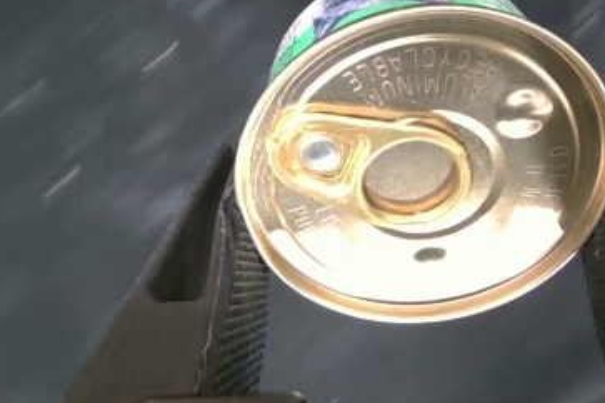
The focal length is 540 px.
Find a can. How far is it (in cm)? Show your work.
Pixel: (430, 152)
Edges: (270, 86), (593, 223)
Size in the image = √((593 − 270)² + (223 − 86)²) = 351 px
True size ≈ 6.6 cm
Distance from the camera = focal length × true size / size in the image = 540 × 6.6 / 351 = 10.2 cm
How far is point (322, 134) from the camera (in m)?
0.092
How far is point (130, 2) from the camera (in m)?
0.149
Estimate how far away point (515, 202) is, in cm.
10.2
